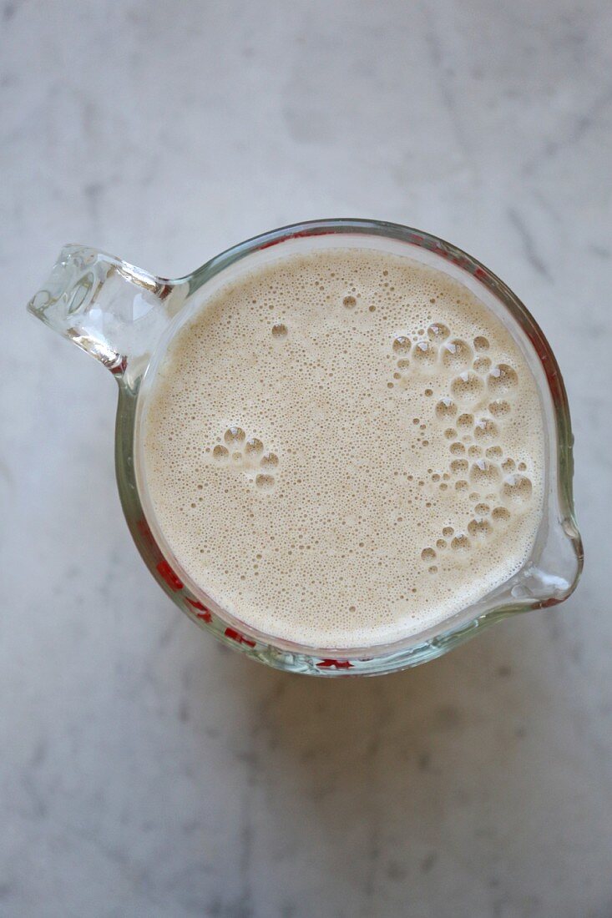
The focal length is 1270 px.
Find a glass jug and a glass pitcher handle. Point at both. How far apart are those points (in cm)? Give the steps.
Glass jug: at (139, 343), depth ~ 35.0 cm
Glass pitcher handle: at (108, 308), depth ~ 34.6 cm
Offset in the image plane ~ 1.2 cm
Depth offset = 35.0 - 34.6 = 0.4 cm
Distance = sqrt(offset in the image plane**2 + depth offset**2) = sqrt(1.2**2 + 0.4**2) = 1.3 cm
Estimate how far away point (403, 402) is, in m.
0.351
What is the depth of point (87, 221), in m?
0.394
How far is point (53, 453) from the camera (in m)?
0.394
